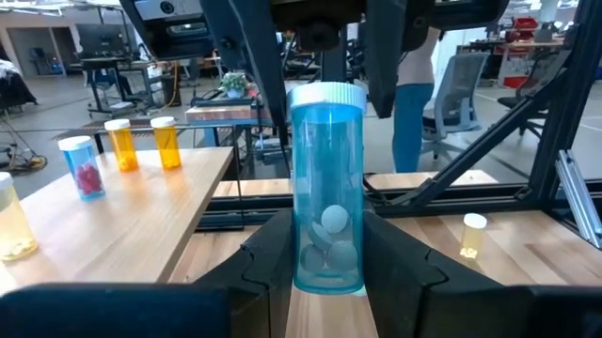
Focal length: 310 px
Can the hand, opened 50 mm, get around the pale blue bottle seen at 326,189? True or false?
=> true
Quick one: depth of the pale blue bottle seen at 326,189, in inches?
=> 3.5 in
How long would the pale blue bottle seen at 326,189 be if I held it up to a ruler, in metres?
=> 0.061 m
